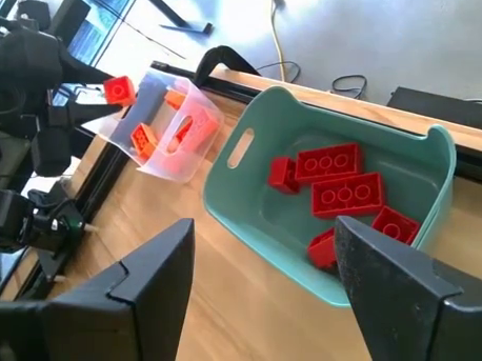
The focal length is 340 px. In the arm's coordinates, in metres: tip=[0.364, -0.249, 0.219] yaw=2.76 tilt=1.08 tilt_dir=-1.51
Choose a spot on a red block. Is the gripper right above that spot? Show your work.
Red block: at (349, 196)
Going straight down, the gripper lands at: (437, 323)
Error right in the picture ≈ -0.038 m
Error up in the picture ≈ 0.110 m
Picture right, in the arm's axes = (cos(yaw), sin(yaw)) = (cos(2.76), sin(2.76)) = (-0.928, 0.372)
Picture up, in the arm's axes = (-sin(yaw), cos(yaw)) = (-0.372, -0.928)
Move = error right × picture right + error up × picture up = -0.038 × (-0.928, 0.372) + 0.110 × (-0.372, -0.928) = (-0.006, -0.116) m
Target = tip + move = (0.364, -0.249) + (-0.006, -0.116) = (0.358, -0.365) m
Length of the move = √((-0.006)² + (-0.116)²) = 0.116 m
Lined up (within 0.02 m)? 0.116 ≥ 0.02, so no
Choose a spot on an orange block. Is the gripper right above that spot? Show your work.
Orange block: at (120, 93)
Going straight down, the gripper lands at: (437, 323)
Error right in the picture ≈ -0.258 m
Error up in the picture ≈ 0.279 m
Picture right, in the arm's axes = (cos(yaw), sin(yaw)) = (cos(2.76), sin(2.76)) = (-0.928, 0.372)
Picture up, in the arm's axes = (-sin(yaw), cos(yaw)) = (-0.372, -0.928)
Move = error right × picture right + error up × picture up = -0.258 × (-0.928, 0.372) + 0.279 × (-0.372, -0.928) = (0.136, -0.355) m
Target = tip + move = (0.364, -0.249) + (0.136, -0.355) = (0.500, -0.604) m
Length of the move = √(0.136² + (-0.355)²) = 0.380 m
Lined up (within 0.02 m)? 0.380 ≥ 0.02, so no
